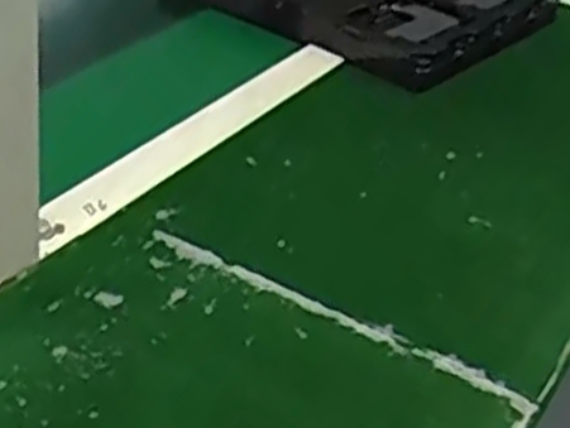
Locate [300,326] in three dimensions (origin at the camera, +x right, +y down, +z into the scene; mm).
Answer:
(9, 66, 582)

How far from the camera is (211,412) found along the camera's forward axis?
0.521m

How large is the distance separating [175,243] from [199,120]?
6.30 inches

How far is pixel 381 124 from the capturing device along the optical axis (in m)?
0.786

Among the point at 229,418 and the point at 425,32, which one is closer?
the point at 229,418

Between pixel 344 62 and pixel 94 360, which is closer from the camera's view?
pixel 94 360

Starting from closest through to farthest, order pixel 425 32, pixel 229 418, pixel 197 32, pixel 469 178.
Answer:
pixel 229 418 → pixel 469 178 → pixel 425 32 → pixel 197 32

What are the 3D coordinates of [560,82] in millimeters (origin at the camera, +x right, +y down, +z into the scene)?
(239, -113, 893)

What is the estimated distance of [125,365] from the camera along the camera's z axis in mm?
535

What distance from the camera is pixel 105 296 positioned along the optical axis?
1.907 ft

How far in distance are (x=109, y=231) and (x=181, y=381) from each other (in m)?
0.141

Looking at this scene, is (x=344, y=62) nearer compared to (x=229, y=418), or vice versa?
(x=229, y=418)

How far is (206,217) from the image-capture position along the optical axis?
0.667 m

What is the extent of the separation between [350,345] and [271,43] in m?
0.439

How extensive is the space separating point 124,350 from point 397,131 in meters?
0.330

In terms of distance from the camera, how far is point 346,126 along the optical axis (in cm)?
77.8

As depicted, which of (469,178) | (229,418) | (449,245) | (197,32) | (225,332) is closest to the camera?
(229,418)

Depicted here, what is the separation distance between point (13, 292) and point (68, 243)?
65mm

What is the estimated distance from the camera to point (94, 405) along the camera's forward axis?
1.658ft

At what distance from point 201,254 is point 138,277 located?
46 mm

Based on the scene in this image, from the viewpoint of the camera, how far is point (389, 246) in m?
0.672

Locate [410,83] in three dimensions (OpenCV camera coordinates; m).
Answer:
(0.104, -0.108, 0.849)

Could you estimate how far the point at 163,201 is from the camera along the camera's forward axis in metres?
0.676
